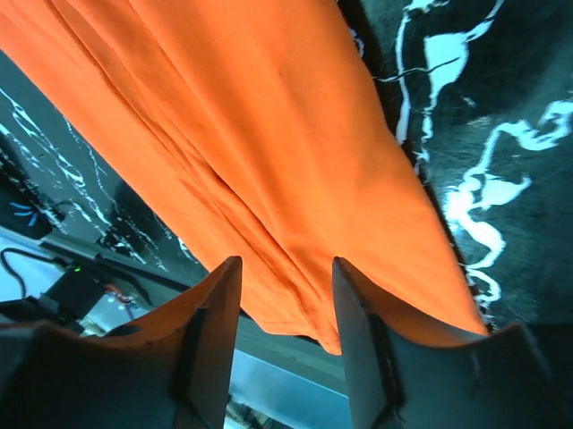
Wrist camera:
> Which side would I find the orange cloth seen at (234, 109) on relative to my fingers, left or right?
With respect to the fingers, the orange cloth is located on the left.
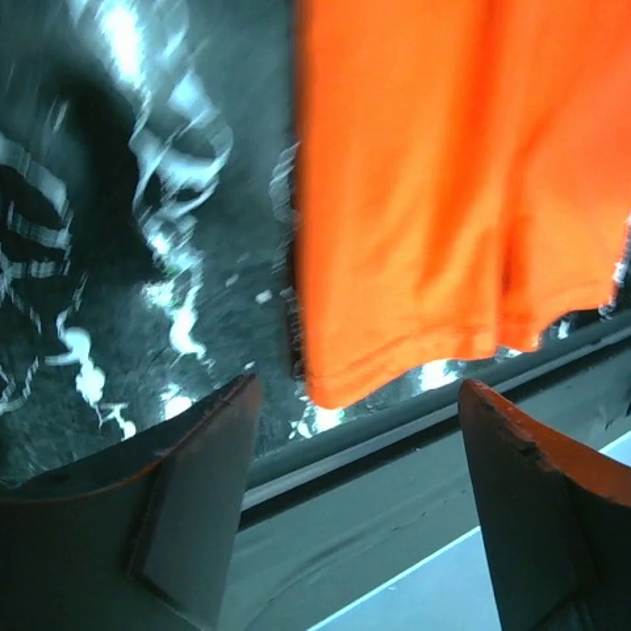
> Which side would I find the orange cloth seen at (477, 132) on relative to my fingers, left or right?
With respect to the fingers, the orange cloth is located on the right.
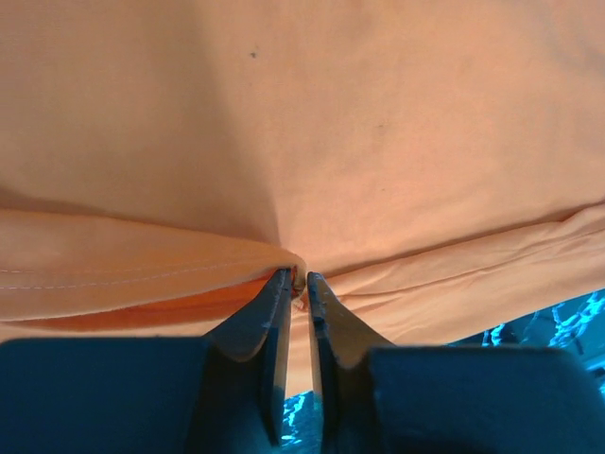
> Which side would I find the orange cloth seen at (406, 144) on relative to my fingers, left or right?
With respect to the fingers, the orange cloth is located on the right.
